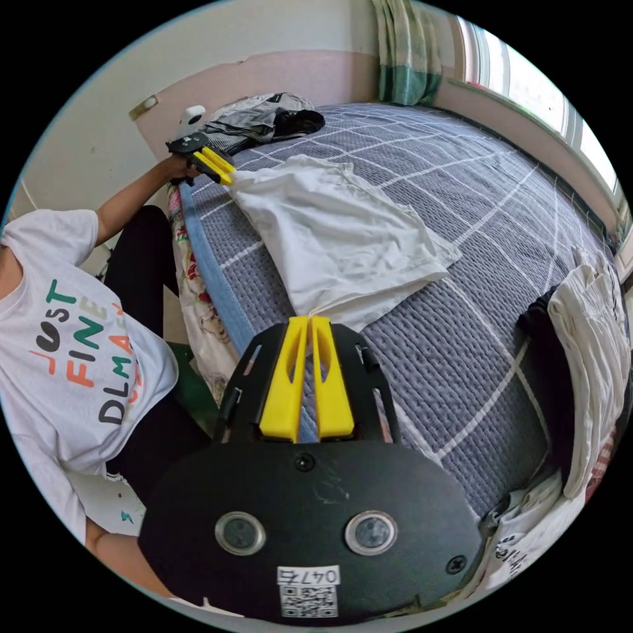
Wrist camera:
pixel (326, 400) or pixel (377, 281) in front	pixel (326, 400)
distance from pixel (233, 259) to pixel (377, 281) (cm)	19
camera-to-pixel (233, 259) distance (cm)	23
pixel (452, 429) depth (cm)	13
